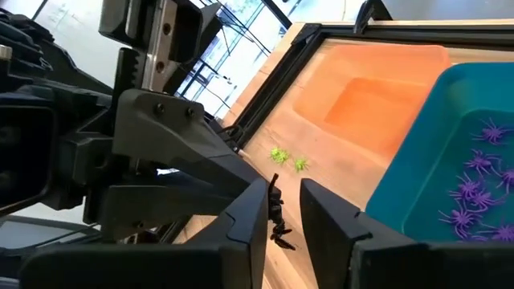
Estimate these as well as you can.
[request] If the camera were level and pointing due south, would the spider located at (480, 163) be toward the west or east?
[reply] West
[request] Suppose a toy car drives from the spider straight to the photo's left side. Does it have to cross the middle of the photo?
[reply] Yes
